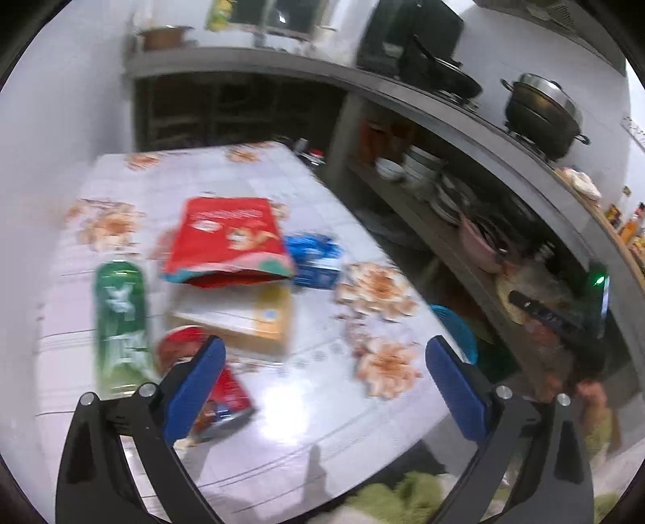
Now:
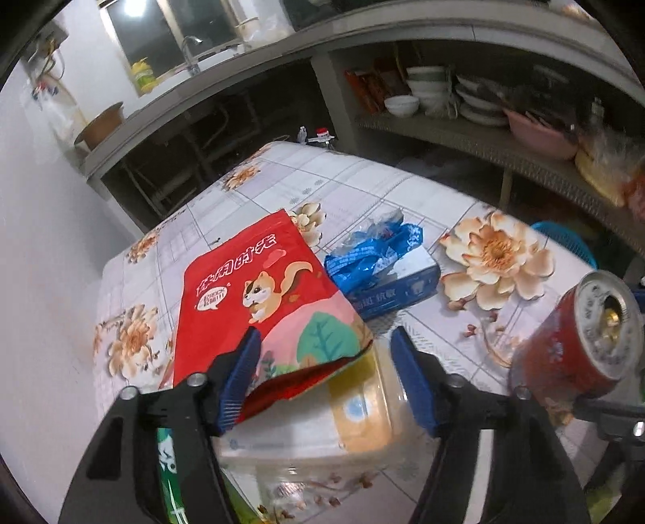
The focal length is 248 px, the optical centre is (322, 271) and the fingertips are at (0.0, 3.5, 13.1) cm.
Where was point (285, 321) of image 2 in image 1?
[253, 254]
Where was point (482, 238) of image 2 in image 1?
[376, 277]
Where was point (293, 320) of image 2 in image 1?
[258, 256]
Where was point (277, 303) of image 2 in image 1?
[251, 246]
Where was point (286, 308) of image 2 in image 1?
[256, 250]
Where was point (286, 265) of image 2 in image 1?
[261, 230]
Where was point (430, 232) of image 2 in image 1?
[347, 258]
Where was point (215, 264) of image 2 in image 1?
[212, 207]
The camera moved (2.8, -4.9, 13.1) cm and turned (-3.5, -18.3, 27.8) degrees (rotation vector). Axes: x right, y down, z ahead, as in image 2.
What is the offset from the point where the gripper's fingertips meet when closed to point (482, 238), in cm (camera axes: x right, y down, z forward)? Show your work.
Match in image 1: (376, 277)
Lens distortion: too large to triangulate
Depth by eye ≈ 20.4 cm
Right of the camera ≈ 15.6 cm
Down from the camera ≈ -3.2 cm
Offset = (right, down, depth) - fingertips = (15.6, -3.2, 20.4) - (0.0, 3.5, 13.1) = (15.6, -6.7, 7.3) cm
Is that point where the fingertips would close? no
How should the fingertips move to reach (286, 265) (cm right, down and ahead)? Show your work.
Match in image 1: (261, 230)
Lens distortion: too large to triangulate
Depth by eye ≈ 18.6 cm
Right of the camera = (x - centre x) · depth / focal length = (286 - 322) · 18.6 / 248 = -2.7 cm
Down from the camera = (y - centre y) · depth / focal length = (265 - 271) · 18.6 / 248 = -0.5 cm
Offset = (right, down, depth) - fingertips = (-2.7, -0.5, 18.6) - (0.0, 3.5, 13.1) = (-2.7, -4.0, 5.5) cm
Is that point where the fingertips would close? no
